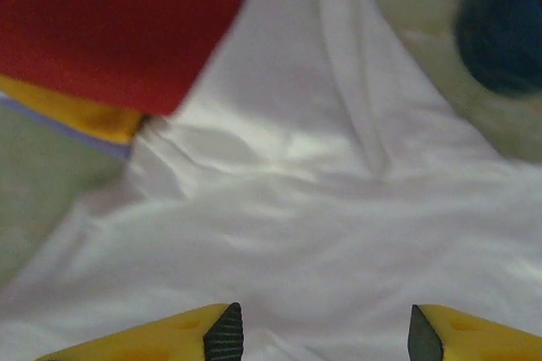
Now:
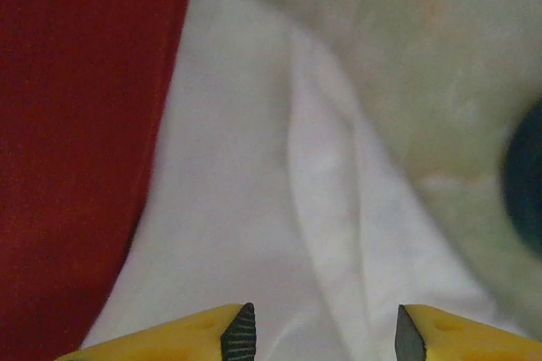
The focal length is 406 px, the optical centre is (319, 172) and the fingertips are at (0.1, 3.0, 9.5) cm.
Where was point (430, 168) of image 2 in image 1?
[408, 25]
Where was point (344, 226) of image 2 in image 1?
[355, 56]
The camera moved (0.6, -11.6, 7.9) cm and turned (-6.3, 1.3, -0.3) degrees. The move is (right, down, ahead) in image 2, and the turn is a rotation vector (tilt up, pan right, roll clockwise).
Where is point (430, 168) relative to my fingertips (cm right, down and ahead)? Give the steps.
Same point in image 1: (408, 25)
Lens distortion: small
Corrected for the turn = (408, 25) rotated by (6.3, -1.3, 0.3) degrees = (403, -26)
Shift in y = -26 - 168 = -194 px
Pixels from centre = -26 - 172 = -198 px
Depth = (focal length * move down - pixels from centre * move ahead) / shift = (406 * (-11.6) - (-198) * 7.9) / (-194) = (-4709.6 - (-1564.2)) / (-194) = -3145.4 / (-194) = 16.2 cm
Right of the camera = (x - centre x) * depth / focal length = (430 - 319) * 16.2 / 406 = 4.4 cm
Down from the camera = (y - centre y) * depth / focal length = (168 - 172) * 16.2 / 406 = -0.2 cm
From the fingertips = (right, down, depth) - fingertips = (4.4, -0.2, 16.2) - (0.1, 3.0, 9.5) = (4.3, -3.2, 6.7) cm
Would the fingertips close on that exact spot? no
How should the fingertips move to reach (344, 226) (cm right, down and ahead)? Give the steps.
Same point in image 1: (355, 56)
Lens distortion: small
Corrected for the turn = (355, 56) rotated by (6.3, -1.3, 0.3) degrees = (348, 6)
Shift in y = 6 - 226 = -220 px
Pixels from centre = 6 - 172 = -166 px
Depth = (focal length * move down - pixels from centre * move ahead) / shift = (406 * (-11.6) - (-166) * 7.9) / (-220) = (-4709.6 - (-1311.4)) / (-220) = -3398.2 / (-220) = 15.4 cm
Right of the camera = (x - centre x) * depth / focal length = (344 - 319) * 15.4 / 406 = 0.9 cm
Down from the camera = (y - centre y) * depth / focal length = (226 - 172) * 15.4 / 406 = 2.0 cm
From the fingertips = (right, down, depth) - fingertips = (0.9, 2.0, 15.4) - (0.1, 3.0, 9.5) = (0.8, -1.0, 5.9) cm
Would the fingertips close on that exact spot? no
